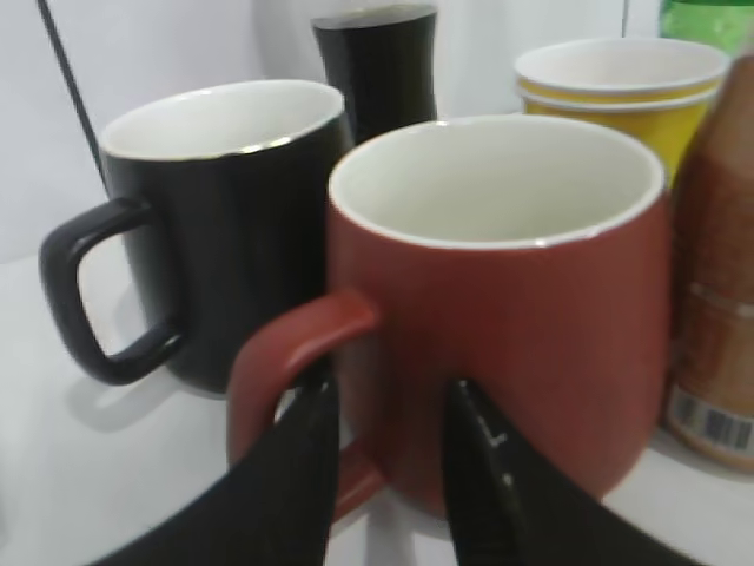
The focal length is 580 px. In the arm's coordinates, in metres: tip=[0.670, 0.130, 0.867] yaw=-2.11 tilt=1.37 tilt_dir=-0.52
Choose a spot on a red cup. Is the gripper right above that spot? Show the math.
Red cup: at (507, 318)
Where the gripper would land: (404, 553)
Gap right in the picture ≈ 0.024 m
Gap up in the picture ≈ 0.004 m
Picture right, in the arm's axes = (cos(yaw), sin(yaw)) = (cos(-2.11), sin(-2.11)) = (-0.513, -0.858)
Picture up, in the arm's axes = (-sin(yaw), cos(yaw)) = (0.858, -0.513)
Move = gap right * picture right + gap up * picture up = 0.024 * (-0.513, -0.858) + 0.004 * (0.858, -0.513) = (-0.009, -0.023) m
New position = tip + move = (0.670, 0.130) + (-0.009, -0.023) = (0.661, 0.107) m
Distance to move = sqrt((-0.009)^2 + (-0.023)^2) = 0.025 m
Lined up (within 0.02 m)? 0.025 >= 0.02, so no
